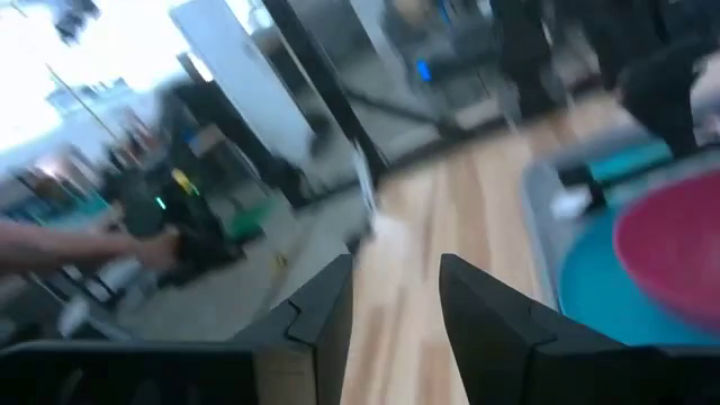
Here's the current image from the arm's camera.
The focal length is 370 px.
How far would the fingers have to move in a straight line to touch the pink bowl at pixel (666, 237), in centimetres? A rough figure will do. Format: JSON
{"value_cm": 32}
